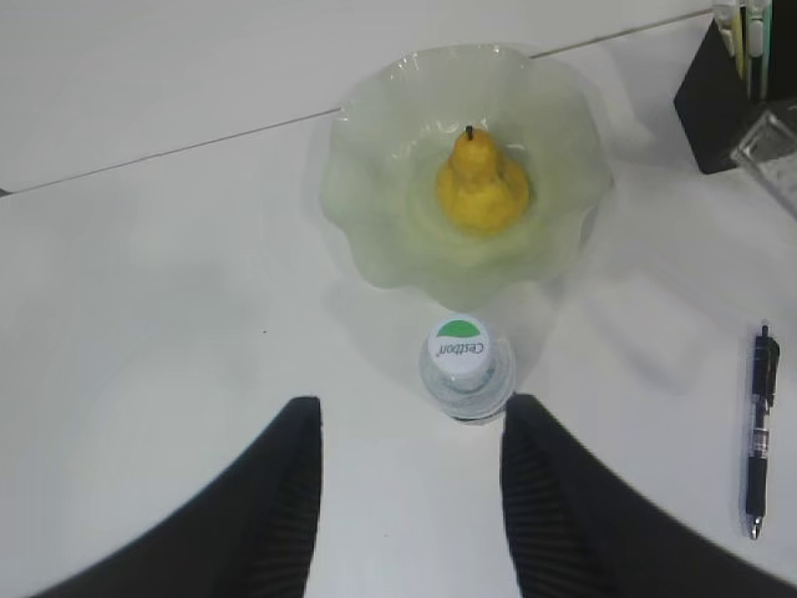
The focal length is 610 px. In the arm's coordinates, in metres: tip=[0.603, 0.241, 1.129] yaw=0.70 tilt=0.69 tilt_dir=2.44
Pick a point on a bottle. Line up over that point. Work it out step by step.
Bottle: pixel (466, 358)
Spot straight below the gripper: (466, 465)
Gap right in the picture ≈ 0.007 m
Gap up in the picture ≈ 0.048 m
Picture right, in the arm's axes = (cos(yaw), sin(yaw)) = (cos(0.70), sin(0.70)) = (0.765, 0.644)
Picture up, in the arm's axes = (-sin(yaw), cos(yaw)) = (-0.644, 0.765)
Move = gap right × picture right + gap up × picture up = 0.007 × (0.765, 0.644) + 0.048 × (-0.644, 0.765) = (-0.026, 0.041) m
New position = tip + move = (0.603, 0.241) + (-0.026, 0.041) = (0.577, 0.282) m
Length of the move = √((-0.026)² + 0.041²) = 0.049 m
Lined up before moving (within 0.02 m)? 0.049 ≥ 0.02, so no
